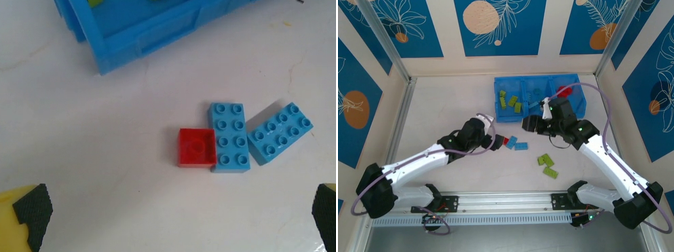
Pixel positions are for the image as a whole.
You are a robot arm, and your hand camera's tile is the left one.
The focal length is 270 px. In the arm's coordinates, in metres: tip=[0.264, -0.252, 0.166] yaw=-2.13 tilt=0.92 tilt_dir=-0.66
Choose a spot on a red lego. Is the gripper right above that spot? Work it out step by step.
Red lego: pixel (196, 148)
Going straight down, the gripper lands at: (157, 217)
Error right in the picture ≈ 0.032 m
Error up in the picture ≈ 0.054 m
Picture right, in the arm's axes = (cos(yaw), sin(yaw)) = (cos(-2.13), sin(-2.13)) = (-0.531, -0.848)
Picture up, in the arm's axes = (-sin(yaw), cos(yaw)) = (0.848, -0.531)
Move = error right · picture right + error up · picture up = 0.032 · (-0.531, -0.848) + 0.054 · (0.848, -0.531) = (0.029, -0.056) m
New position = tip + move = (0.264, -0.252) + (0.029, -0.056) = (0.293, -0.308) m
Length of the move = √(0.029² + (-0.056)²) = 0.063 m
Lined up (within 0.02 m)? 0.063 ≥ 0.02, so no
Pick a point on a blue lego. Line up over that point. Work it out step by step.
Blue lego: pixel (229, 136)
Going straight down, the gripper lands at: (157, 217)
Error right in the picture ≈ 0.064 m
Error up in the picture ≈ 0.066 m
Picture right, in the arm's axes = (cos(yaw), sin(yaw)) = (cos(-2.13), sin(-2.13)) = (-0.531, -0.848)
Picture up, in the arm's axes = (-sin(yaw), cos(yaw)) = (0.848, -0.531)
Move = error right · picture right + error up · picture up = 0.064 · (-0.531, -0.848) + 0.066 · (0.848, -0.531) = (0.022, -0.089) m
New position = tip + move = (0.264, -0.252) + (0.022, -0.089) = (0.286, -0.341) m
Length of the move = √(0.022² + (-0.089)²) = 0.092 m
Lined up to begin with (within 0.02 m)? 0.092 ≥ 0.02, so no
